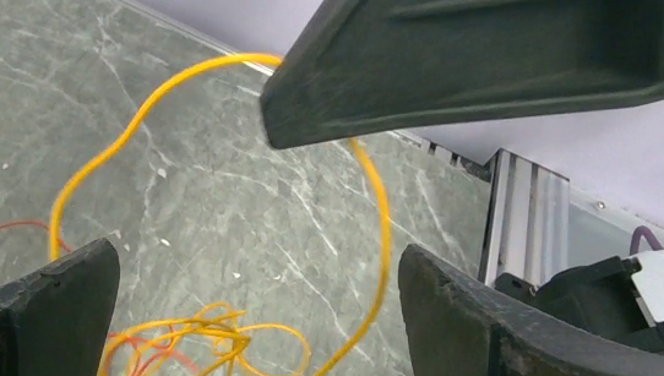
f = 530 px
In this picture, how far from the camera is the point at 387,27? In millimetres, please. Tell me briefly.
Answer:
From the lens, the point at 387,27 is about 108 millimetres away.
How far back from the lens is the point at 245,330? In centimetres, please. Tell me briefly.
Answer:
The camera is separated from the point at 245,330 by 41.7 centimetres.
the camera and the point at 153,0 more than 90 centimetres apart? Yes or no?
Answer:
No
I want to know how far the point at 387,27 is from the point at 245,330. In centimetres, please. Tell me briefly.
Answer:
A string stretched from the point at 387,27 to the point at 245,330 would measure 35.1 centimetres.
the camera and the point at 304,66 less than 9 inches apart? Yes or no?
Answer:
Yes
